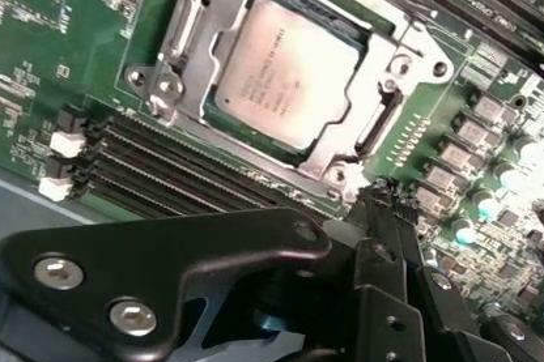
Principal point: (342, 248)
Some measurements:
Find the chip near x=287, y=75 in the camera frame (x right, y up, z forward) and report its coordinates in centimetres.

(-1.9, 6.0, 17.9)

